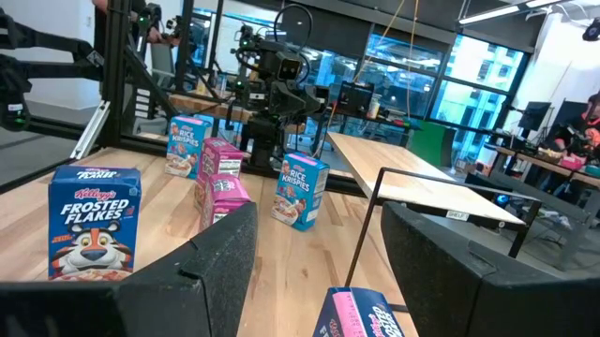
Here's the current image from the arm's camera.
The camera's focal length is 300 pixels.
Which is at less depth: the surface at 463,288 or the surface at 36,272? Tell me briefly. The nearer one is the surface at 463,288.
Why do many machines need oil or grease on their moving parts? Lubrication reduces friction and wear, so the parts move smoothly and last longer.
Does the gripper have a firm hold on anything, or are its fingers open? Fingers look open, no clear grip
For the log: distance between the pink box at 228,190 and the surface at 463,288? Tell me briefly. They're about 0.300 meters apart.
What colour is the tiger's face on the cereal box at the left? Orange, white and black
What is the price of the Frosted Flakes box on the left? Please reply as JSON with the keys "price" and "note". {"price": null, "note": "The photo doesn't show what the box costs, so I can't tell."}
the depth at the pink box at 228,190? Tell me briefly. It's roughly 0.341 meters from the lens.
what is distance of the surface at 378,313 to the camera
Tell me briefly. Looks like 0.196 meters.
